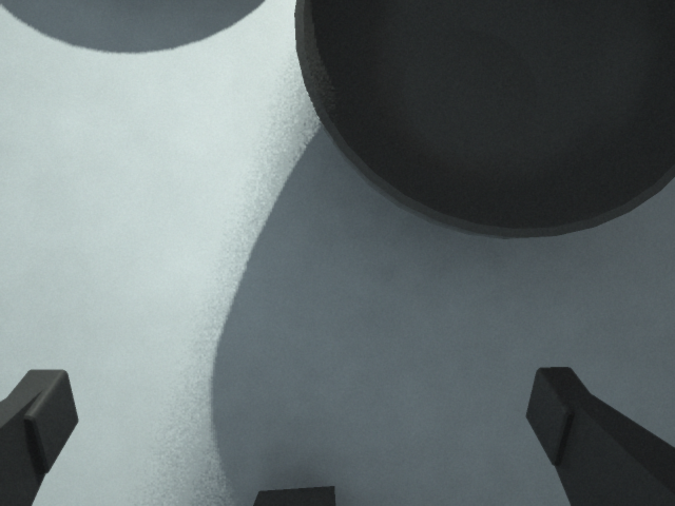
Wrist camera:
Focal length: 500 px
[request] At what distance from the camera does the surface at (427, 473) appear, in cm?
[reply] 20.5
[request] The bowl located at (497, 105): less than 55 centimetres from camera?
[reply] yes
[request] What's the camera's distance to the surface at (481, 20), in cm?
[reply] 23.0
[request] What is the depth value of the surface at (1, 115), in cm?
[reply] 22.2
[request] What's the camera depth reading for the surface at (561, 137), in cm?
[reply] 21.9
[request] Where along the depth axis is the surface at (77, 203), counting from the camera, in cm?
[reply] 21.8
